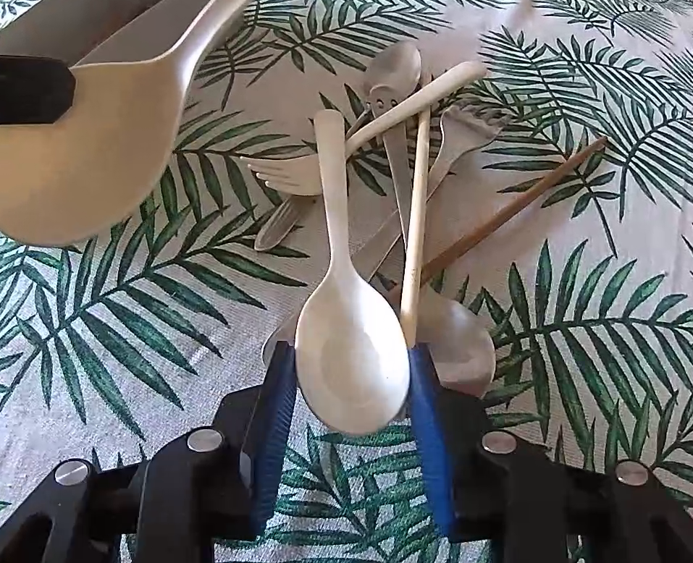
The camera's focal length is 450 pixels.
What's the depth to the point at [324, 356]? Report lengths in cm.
Estimated at 12.5 centimeters.

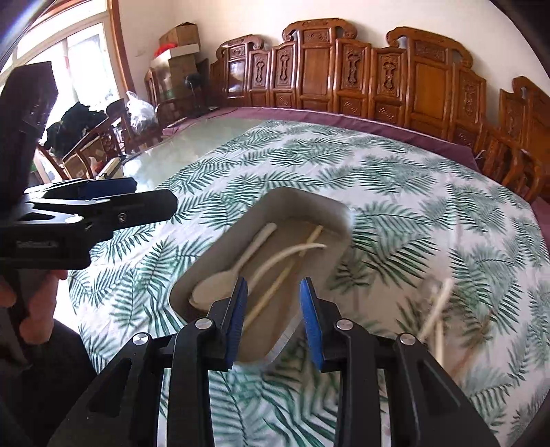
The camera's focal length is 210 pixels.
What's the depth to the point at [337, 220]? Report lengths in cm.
Estimated at 26.2 centimeters.

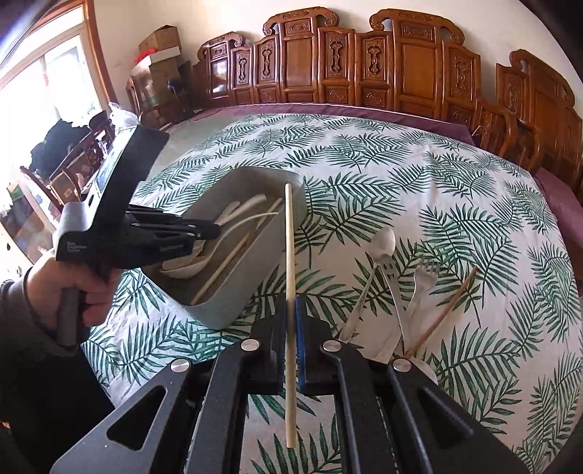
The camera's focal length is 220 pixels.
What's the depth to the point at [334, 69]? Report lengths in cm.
Estimated at 96.9 centimeters.

